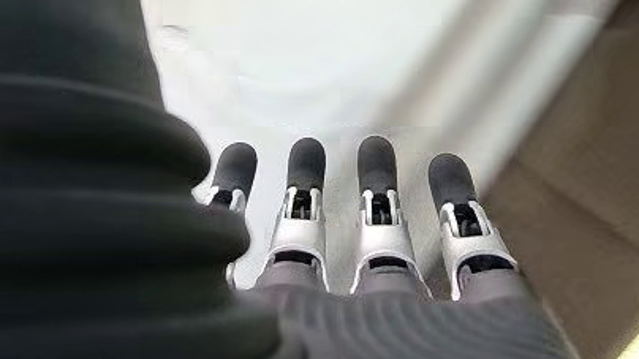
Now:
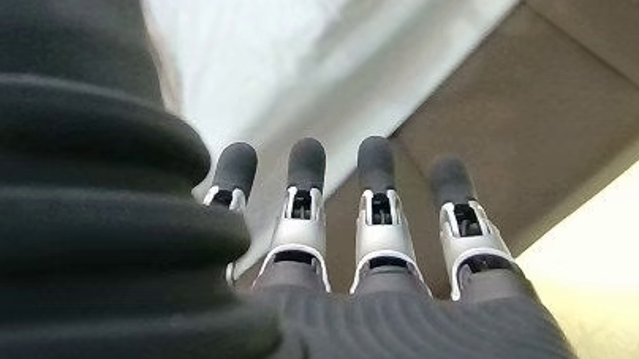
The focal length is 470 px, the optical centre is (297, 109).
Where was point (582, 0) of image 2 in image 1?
[573, 158]
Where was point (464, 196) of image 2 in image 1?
on the gripper
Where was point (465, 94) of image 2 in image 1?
hidden
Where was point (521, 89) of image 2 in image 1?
[528, 253]
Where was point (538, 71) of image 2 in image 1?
[543, 233]
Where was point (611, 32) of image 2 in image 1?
[610, 191]
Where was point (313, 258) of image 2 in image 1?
on the gripper
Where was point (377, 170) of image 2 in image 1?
on the gripper
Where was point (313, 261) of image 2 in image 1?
on the gripper
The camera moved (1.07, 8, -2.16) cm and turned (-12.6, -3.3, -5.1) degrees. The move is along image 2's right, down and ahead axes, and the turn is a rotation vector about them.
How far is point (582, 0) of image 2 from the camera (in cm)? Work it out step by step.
Same point in image 1: (573, 158)
Lens distortion: small
With the camera's turn undone = (573, 158) rotated by (12.6, 3.3, 5.1) degrees = (608, 81)
Shift in y = 81 - 0 = 81 px
Pixels from centre = 81 - 109 = -28 px
Depth = (focal length × move down - pixels from centre × move ahead) / shift = (470 × 8 - (-28) × (-2.16)) / 81 = (3760 - 60.48) / 81 = 3699.52 / 81 = 45.7 cm
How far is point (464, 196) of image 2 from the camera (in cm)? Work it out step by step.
Same point in image 1: it moves with the camera, so can't triangulate
Depth ≈ 14.1 cm
